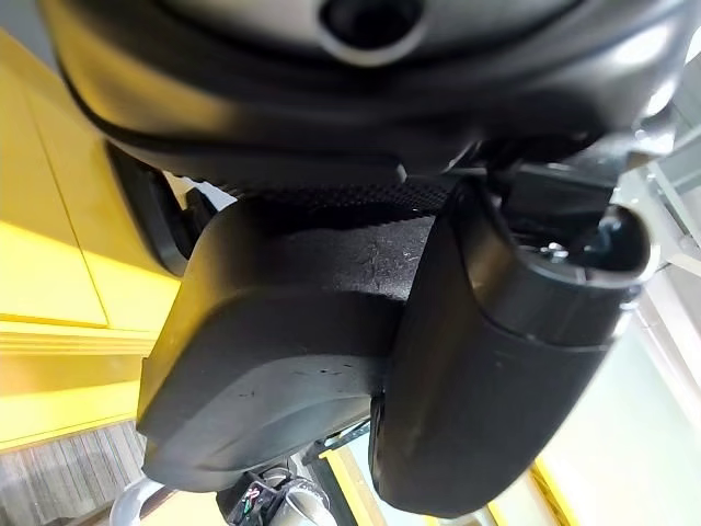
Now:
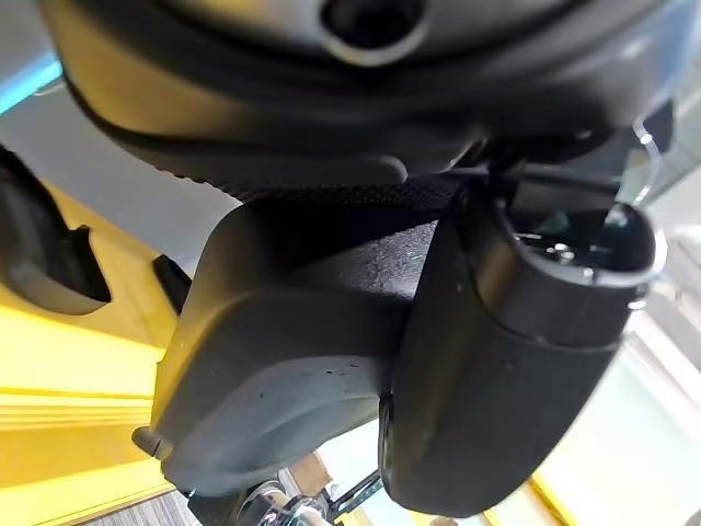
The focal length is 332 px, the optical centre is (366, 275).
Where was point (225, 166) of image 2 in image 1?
on the gripper
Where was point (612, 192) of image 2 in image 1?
on the gripper
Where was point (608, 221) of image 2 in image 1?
on the gripper
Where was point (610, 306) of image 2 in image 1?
on the gripper
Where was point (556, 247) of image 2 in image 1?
on the gripper
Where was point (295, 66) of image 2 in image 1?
on the gripper
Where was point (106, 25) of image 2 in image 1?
on the gripper
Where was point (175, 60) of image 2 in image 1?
on the gripper
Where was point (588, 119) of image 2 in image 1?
on the gripper
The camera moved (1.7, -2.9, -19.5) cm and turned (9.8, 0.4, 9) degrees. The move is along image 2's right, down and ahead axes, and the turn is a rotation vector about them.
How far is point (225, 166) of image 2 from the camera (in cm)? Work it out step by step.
In image 1: it moves with the camera, so can't triangulate
Estimated depth ~ 5.9 cm
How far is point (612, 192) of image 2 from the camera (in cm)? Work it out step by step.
In image 1: it moves with the camera, so can't triangulate
Estimated depth ~ 5.5 cm
